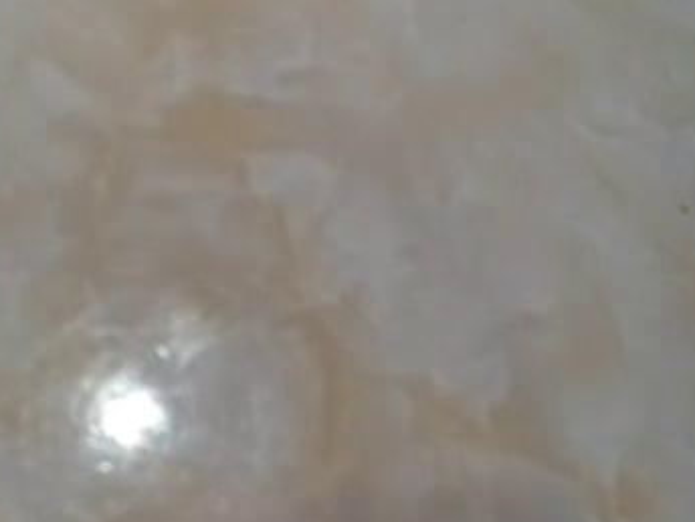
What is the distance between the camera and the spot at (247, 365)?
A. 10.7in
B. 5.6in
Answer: B.
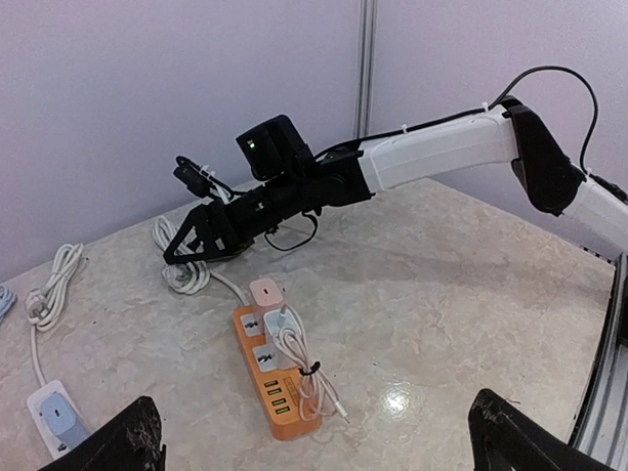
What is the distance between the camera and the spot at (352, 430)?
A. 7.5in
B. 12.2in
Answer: B.
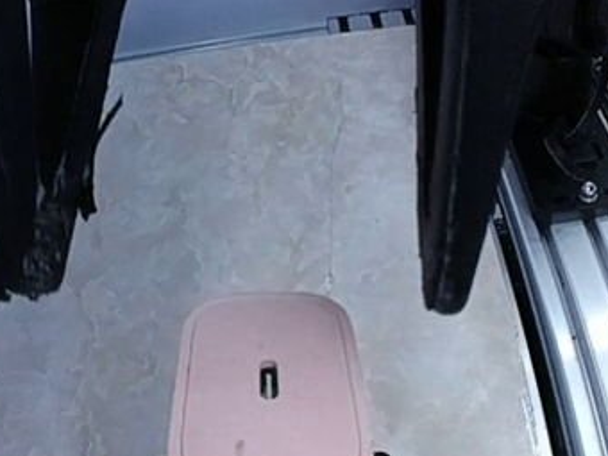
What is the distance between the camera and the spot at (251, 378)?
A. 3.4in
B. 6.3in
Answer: A.
